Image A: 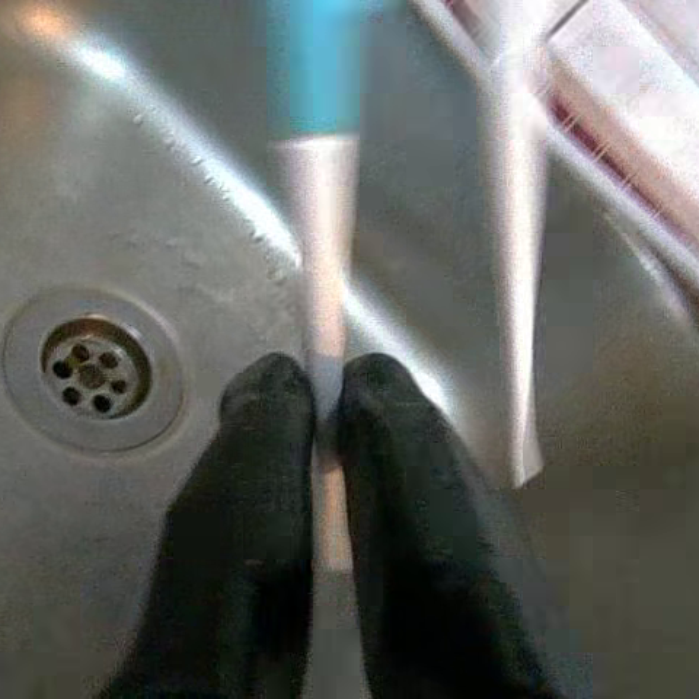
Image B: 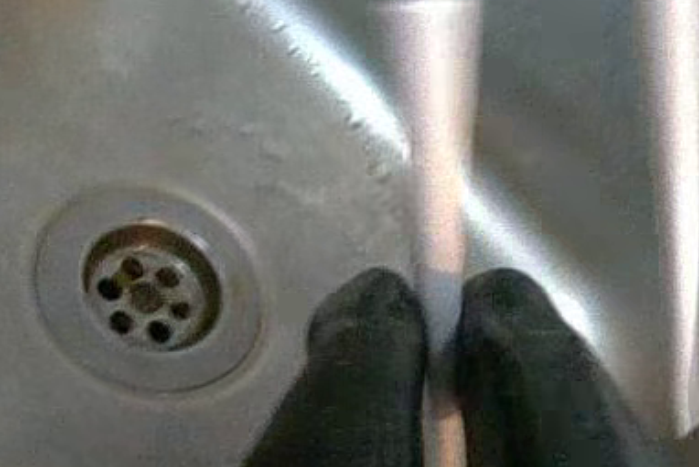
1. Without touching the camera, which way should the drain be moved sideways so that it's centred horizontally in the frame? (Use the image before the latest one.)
Right
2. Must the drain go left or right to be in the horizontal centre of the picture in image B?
Right
